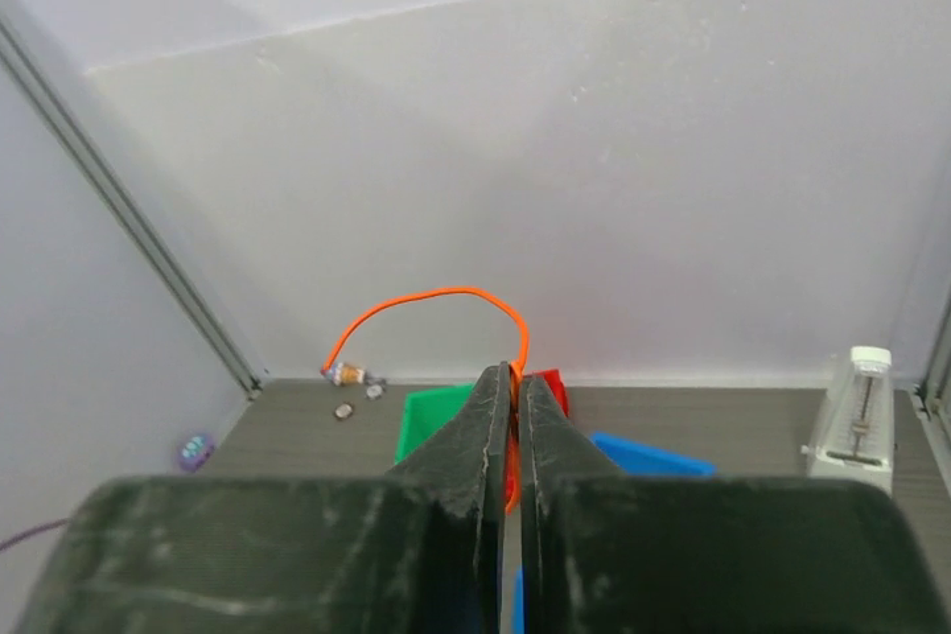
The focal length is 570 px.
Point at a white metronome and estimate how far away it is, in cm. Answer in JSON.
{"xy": [849, 449], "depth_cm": 65.9}
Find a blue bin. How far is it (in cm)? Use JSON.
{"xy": [632, 456], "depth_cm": 69.0}
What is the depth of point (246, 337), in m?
1.08
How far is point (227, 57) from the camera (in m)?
0.72
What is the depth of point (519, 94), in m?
0.68
